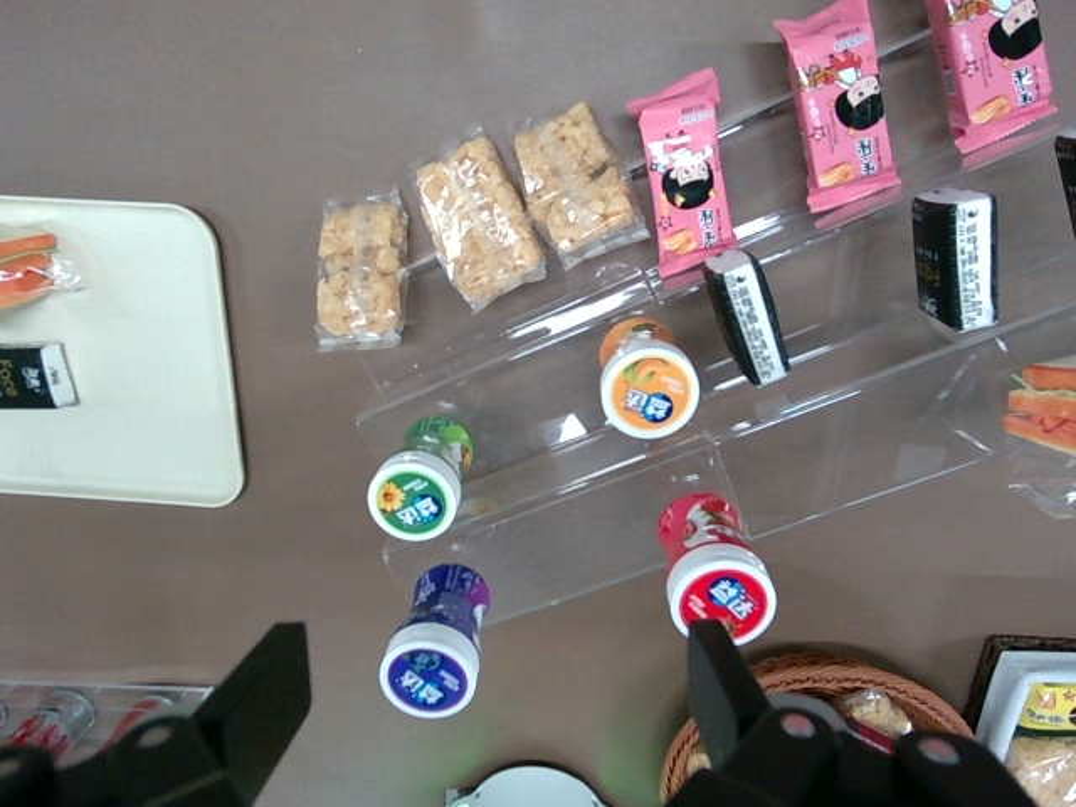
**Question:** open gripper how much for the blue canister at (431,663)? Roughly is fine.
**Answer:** Roughly 49mm

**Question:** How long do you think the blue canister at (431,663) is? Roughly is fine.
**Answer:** Roughly 92mm

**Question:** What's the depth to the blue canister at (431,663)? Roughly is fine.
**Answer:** Roughly 358mm

